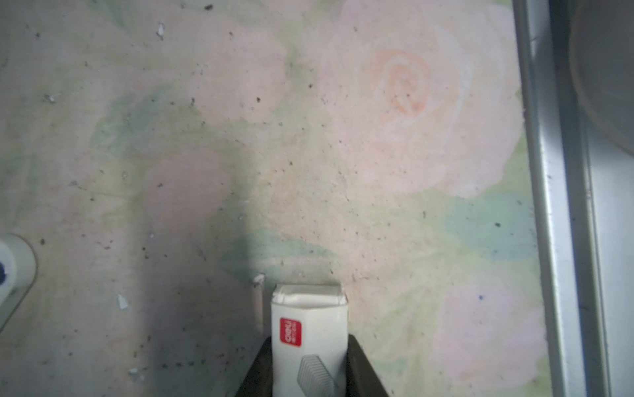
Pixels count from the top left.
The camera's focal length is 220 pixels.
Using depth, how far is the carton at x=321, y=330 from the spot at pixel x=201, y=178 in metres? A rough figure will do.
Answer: 0.08 metres
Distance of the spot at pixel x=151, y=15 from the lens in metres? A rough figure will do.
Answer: 0.10 metres
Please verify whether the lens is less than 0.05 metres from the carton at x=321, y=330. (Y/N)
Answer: N
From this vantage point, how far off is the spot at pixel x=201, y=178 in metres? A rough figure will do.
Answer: 0.10 metres
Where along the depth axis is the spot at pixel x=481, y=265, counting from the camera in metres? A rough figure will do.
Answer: 0.10 metres
